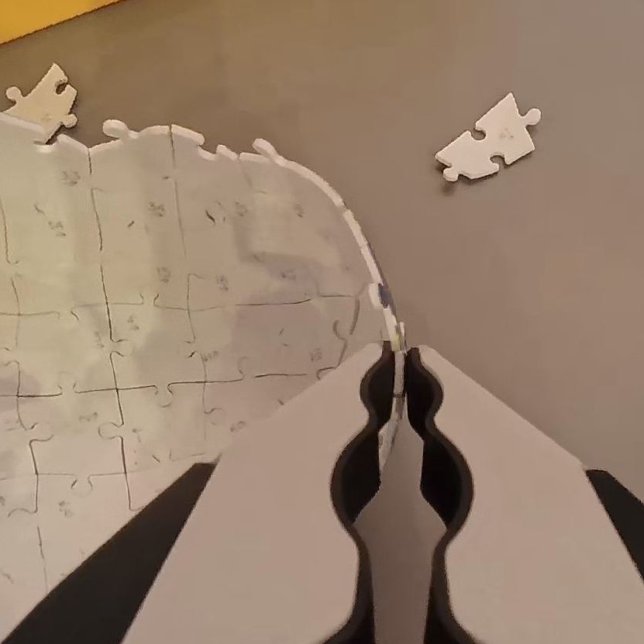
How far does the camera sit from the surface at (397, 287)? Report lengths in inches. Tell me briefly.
About 8.9 inches from the camera.
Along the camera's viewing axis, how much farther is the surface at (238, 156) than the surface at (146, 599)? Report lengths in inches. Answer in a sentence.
The surface at (238, 156) is 4.0 inches farther back.
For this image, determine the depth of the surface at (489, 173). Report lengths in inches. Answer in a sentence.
Its depth is about 9.4 inches.
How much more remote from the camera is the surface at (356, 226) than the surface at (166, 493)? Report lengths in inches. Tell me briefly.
Around 2.4 inches, I think.
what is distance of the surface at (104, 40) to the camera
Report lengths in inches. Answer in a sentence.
The camera is 11.8 inches from the surface at (104, 40).
